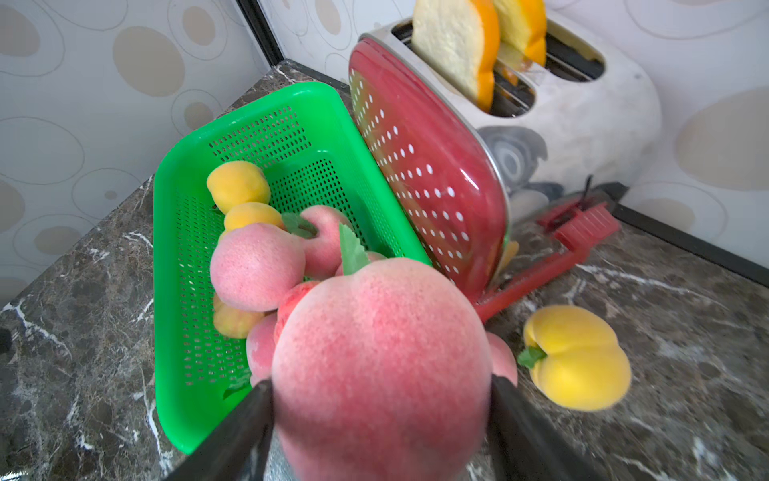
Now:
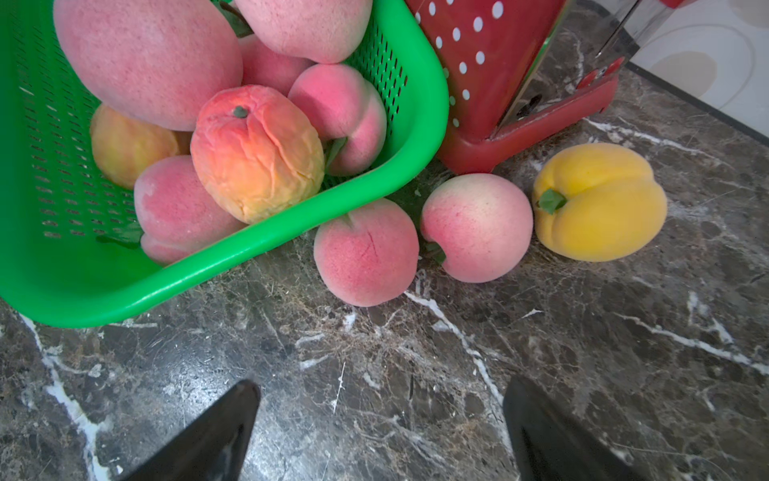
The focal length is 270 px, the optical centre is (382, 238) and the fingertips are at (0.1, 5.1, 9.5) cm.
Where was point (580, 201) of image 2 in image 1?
[554, 361]
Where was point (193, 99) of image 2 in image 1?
[275, 291]
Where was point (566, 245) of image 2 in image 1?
[550, 394]
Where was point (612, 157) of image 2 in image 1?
[573, 327]
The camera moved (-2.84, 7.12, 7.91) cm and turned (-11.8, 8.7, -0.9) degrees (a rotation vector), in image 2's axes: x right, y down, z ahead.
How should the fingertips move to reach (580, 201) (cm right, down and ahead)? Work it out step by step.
Same point in image 1: (554, 361)
Lens distortion: small, but non-square pixels can throw off triangulation
Estimated depth ~ 18.3 cm
Right of the camera ~ 13.4 cm
Down from the camera ~ -2.3 cm
Offset = (right, down, depth) - fingertips = (13.4, -2.3, 18.3) - (0.1, 5.1, 9.5) = (13.3, -7.4, 8.8) cm
Between the fingers? no
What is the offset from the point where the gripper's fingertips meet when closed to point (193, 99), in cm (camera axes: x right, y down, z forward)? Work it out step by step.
Same point in image 1: (275, 291)
Lens distortion: small, but non-square pixels can throw off triangulation
Estimated depth ~ 14.5 cm
Right of the camera ~ -10.2 cm
Down from the camera ~ -7.0 cm
Offset = (right, down, depth) - fingertips = (-10.2, -7.0, 14.5) - (0.1, 5.1, 9.5) = (-10.3, -12.1, 5.0) cm
Between the fingers? no
